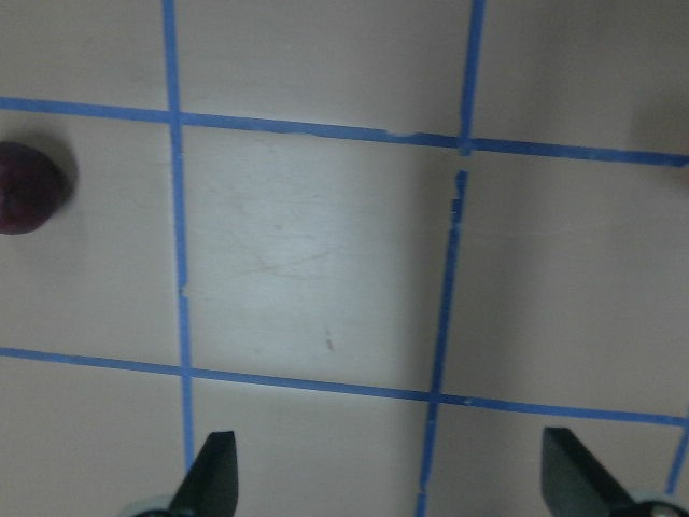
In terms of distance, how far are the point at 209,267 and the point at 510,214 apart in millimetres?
269

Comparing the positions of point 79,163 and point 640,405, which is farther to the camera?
point 640,405

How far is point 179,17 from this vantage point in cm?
39.1

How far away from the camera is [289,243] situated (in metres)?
0.441

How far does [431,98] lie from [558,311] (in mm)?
218

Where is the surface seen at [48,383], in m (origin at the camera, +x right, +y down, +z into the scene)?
(-0.300, 0.124, 0.501)

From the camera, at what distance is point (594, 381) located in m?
0.464

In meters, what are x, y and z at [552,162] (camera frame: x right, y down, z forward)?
(0.167, -0.080, 0.407)

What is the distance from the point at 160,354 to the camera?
1.586 ft

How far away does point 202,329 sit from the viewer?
47.3cm

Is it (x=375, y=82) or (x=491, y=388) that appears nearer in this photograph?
(x=375, y=82)

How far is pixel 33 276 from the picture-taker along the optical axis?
0.466 metres

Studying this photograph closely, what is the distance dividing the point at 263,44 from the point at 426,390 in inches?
13.30

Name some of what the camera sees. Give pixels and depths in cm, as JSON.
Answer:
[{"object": "purple apple", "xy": [29, 187], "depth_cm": 39.1}]

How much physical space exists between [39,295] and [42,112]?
0.558 ft

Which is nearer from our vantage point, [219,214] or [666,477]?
[219,214]

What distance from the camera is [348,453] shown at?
0.505 meters

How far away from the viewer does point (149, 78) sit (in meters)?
0.406
